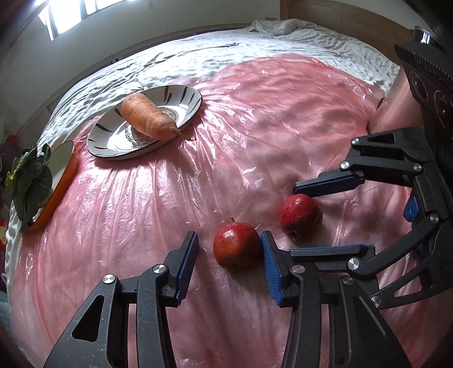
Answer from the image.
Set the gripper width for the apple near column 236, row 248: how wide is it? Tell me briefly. About 3 centimeters.
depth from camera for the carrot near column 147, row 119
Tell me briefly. Estimated at 16 centimeters.
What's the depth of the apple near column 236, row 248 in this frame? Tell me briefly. Maybe 10 centimeters.
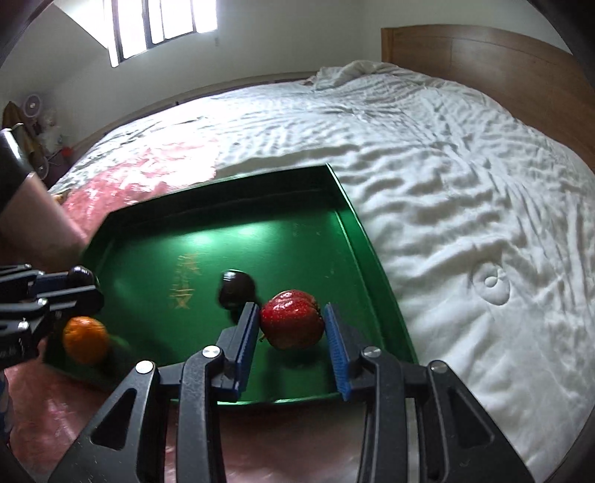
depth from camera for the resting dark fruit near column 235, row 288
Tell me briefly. Estimated at 15 centimeters.
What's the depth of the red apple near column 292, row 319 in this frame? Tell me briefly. Maybe 11 centimeters.
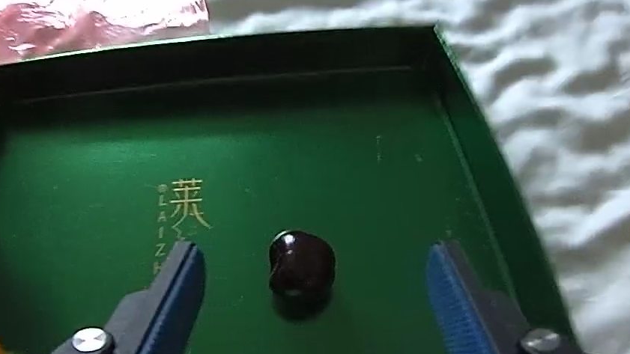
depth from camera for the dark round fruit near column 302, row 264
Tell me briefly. Estimated at 18 centimeters.
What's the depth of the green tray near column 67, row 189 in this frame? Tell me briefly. Maybe 22 centimeters.
